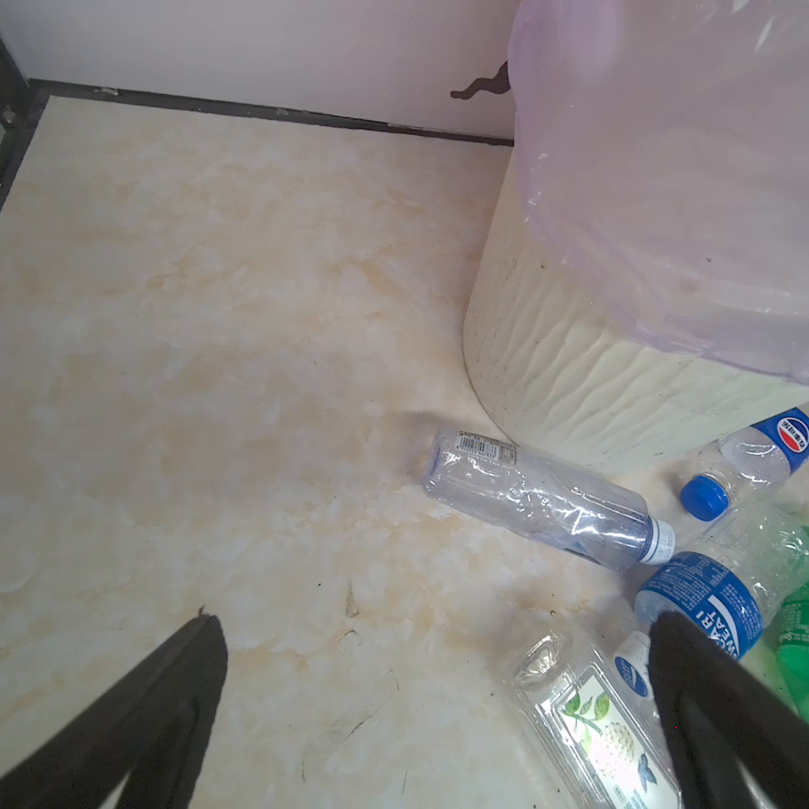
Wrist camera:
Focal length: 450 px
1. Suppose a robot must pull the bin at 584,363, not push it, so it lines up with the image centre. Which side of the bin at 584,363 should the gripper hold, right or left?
left
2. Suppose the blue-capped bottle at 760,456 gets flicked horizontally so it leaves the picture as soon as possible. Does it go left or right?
right
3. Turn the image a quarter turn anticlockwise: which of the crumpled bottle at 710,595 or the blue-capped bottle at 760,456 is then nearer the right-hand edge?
the crumpled bottle
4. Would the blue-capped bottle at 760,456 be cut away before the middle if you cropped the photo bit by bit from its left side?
no
